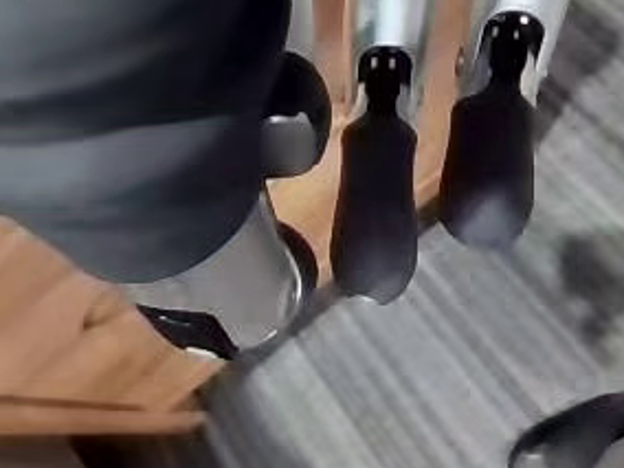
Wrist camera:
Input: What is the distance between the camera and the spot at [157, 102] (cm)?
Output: 6.2 centimetres
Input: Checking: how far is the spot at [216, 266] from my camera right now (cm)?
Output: 8.7 centimetres
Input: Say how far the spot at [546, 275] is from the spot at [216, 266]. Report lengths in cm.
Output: 54.7 centimetres
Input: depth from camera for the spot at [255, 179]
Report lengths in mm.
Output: 81 millimetres
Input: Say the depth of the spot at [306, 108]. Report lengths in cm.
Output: 10.6 centimetres
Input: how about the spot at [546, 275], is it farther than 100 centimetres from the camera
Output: no
